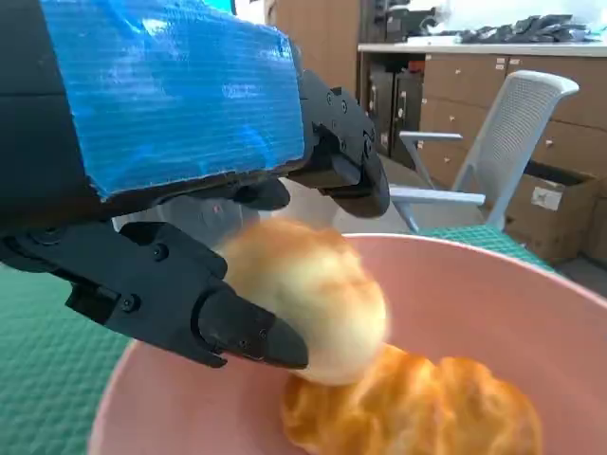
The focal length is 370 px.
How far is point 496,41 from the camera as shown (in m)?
2.209

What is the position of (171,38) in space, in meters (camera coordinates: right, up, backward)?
(-0.022, 0.032, -0.061)

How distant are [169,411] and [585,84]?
1990 mm

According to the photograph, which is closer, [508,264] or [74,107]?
[74,107]

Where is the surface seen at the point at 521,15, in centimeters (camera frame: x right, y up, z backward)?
(128.6, 126.0, -216.4)

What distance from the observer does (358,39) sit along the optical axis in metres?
3.488

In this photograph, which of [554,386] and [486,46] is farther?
[486,46]

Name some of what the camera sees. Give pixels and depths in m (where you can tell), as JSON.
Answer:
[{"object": "roll", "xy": [308, 298]}, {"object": "golden bread", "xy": [417, 413], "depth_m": 0.155}]

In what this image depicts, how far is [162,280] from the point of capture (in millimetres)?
81

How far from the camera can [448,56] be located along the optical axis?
226.6cm

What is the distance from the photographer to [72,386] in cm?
24.3

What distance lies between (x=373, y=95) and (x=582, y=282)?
229.0 centimetres

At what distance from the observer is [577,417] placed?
152mm

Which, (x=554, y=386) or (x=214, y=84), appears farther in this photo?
(x=554, y=386)

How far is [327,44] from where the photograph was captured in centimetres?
358.5

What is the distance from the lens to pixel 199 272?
89 millimetres

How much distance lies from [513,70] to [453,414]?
7.069ft

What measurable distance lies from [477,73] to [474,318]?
7.443 feet
